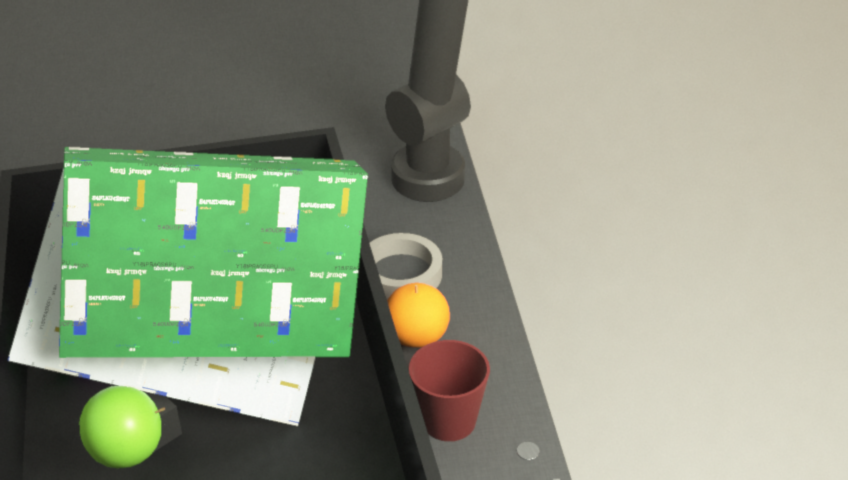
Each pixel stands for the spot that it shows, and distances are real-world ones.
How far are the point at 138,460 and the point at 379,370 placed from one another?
27.1 centimetres

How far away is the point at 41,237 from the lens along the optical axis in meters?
1.433

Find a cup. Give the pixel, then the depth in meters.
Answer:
[449,378], 1.230 meters

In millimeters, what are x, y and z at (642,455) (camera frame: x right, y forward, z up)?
(393, 2082, -387)

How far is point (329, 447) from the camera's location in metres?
1.195

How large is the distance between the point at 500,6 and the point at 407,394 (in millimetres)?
2454

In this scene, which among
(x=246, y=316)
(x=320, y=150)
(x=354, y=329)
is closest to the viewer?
(x=246, y=316)

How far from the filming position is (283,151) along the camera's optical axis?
1.435 m

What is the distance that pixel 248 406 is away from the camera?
1201 millimetres

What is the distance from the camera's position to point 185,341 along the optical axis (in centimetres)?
111.8

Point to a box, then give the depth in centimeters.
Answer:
(208, 254), 109.9 centimeters

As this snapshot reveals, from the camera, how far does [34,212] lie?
140.8 cm

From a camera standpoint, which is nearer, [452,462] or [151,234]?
[151,234]

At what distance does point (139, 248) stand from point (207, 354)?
0.416ft

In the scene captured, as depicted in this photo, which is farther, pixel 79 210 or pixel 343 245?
pixel 343 245

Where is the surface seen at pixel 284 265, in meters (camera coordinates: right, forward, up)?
(-0.135, 1.124, -0.025)

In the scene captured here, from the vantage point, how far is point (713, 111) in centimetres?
295.3

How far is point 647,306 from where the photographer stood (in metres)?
2.388

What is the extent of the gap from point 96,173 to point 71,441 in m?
0.319
